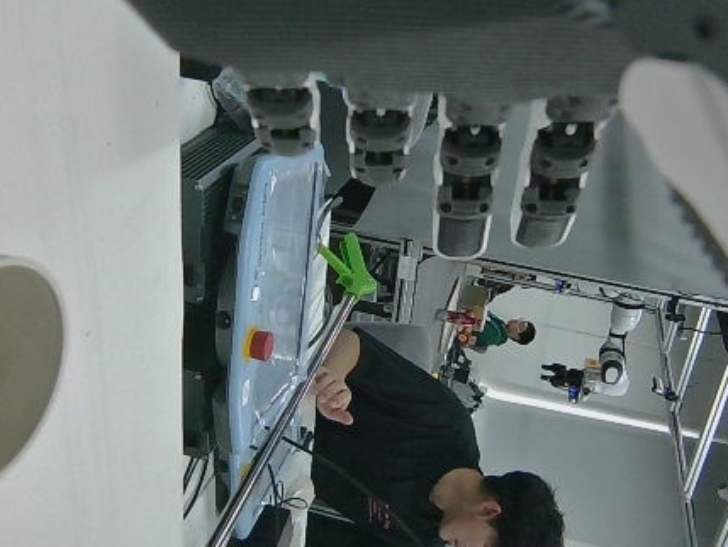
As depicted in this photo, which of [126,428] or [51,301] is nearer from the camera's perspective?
[51,301]

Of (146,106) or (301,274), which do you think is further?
(301,274)

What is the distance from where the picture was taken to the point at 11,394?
0.974 ft

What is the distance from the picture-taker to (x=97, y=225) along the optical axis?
49.0 centimetres

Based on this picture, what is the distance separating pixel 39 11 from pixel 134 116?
11.1 centimetres

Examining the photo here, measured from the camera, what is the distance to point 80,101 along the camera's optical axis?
448 millimetres

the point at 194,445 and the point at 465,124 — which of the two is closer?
the point at 465,124

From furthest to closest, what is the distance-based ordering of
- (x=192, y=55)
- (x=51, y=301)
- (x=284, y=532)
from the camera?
1. (x=284, y=532)
2. (x=51, y=301)
3. (x=192, y=55)

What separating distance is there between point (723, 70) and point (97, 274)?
47.4 cm

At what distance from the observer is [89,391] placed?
0.521 m

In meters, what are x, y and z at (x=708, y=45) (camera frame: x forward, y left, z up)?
(0.073, -0.032, 0.021)

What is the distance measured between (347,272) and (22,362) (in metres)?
0.966

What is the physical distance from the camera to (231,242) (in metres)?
0.715

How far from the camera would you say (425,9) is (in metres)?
0.082

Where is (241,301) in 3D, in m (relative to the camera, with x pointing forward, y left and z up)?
(0.716, 0.111, -0.026)

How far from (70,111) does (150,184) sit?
106mm

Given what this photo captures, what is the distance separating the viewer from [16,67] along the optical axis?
1.287 feet

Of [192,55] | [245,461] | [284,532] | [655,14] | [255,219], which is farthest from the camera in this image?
[284,532]

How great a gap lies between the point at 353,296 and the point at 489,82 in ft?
3.762

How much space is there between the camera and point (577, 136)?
0.187 meters

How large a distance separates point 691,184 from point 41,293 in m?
0.248

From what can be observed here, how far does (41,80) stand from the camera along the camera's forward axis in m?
0.413

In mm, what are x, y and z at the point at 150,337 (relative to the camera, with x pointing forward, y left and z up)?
(586, 158, -47)
